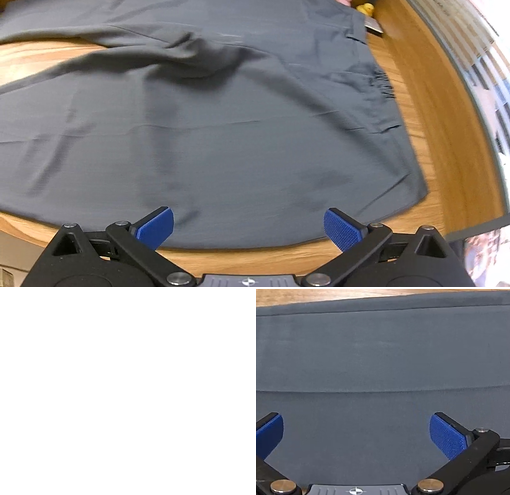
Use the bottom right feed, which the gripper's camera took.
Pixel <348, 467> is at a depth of 9in.
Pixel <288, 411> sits 10in from the camera.
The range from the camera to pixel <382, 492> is 3in.
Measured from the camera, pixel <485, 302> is 11in away.
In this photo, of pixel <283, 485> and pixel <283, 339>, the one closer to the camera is pixel <283, 485>.
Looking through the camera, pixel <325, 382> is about 10in away.
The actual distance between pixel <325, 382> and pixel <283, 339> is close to 3in.
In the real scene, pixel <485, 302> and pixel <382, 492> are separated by 11in, point to point.
